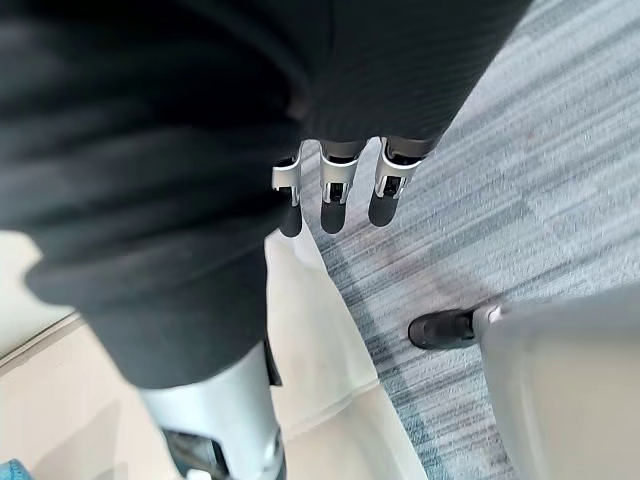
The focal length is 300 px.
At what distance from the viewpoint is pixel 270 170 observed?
0.063 metres

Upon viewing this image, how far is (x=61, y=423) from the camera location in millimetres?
260

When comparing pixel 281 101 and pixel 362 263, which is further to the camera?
pixel 362 263

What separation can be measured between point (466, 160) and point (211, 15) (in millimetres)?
631

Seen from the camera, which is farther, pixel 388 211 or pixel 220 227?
pixel 388 211

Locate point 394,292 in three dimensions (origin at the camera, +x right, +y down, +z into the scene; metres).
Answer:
(0.156, 0.077, 0.579)

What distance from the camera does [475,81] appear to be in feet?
0.249

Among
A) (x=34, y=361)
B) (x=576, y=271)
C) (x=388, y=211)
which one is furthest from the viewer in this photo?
(x=576, y=271)

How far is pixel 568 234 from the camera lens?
0.505m

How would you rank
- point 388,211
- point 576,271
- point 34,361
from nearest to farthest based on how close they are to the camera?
point 388,211, point 34,361, point 576,271

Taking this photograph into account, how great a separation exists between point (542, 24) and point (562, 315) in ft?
2.141

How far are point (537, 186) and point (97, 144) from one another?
0.653 meters

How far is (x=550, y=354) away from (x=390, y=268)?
0.371 m

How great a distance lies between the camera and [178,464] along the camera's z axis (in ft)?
0.214

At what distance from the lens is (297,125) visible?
0.067m

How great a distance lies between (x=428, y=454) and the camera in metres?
0.523

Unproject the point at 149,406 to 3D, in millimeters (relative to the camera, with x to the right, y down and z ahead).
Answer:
(-34, 32, 62)

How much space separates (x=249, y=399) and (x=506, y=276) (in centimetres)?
57.5

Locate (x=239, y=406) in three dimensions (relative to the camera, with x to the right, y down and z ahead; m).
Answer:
(-0.016, 0.033, 0.065)

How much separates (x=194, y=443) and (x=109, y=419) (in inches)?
9.70

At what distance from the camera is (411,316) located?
56.3 cm

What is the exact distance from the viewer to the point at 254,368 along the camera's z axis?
0.220 feet

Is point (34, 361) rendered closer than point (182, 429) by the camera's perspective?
No
